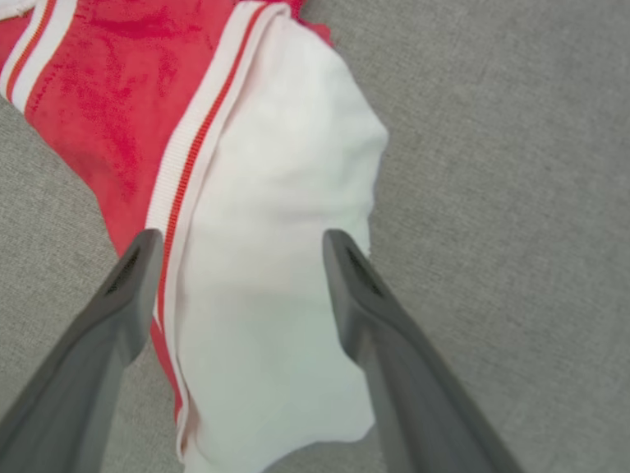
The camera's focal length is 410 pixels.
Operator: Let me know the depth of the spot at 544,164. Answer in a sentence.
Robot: From the lens, the spot at 544,164 is about 20.5 centimetres away.
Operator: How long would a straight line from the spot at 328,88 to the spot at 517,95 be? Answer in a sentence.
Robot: From the spot at 328,88 to the spot at 517,95 it is 12.6 centimetres.
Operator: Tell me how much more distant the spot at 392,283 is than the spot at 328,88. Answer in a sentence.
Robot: The front-to-back separation from the spot at 328,88 back to the spot at 392,283 is 7.5 centimetres.
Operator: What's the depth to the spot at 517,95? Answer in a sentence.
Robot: The spot at 517,95 sits 20.2 centimetres from the camera.
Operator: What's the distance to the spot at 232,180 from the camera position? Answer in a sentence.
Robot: Looking through the camera, the spot at 232,180 is about 11.5 centimetres away.
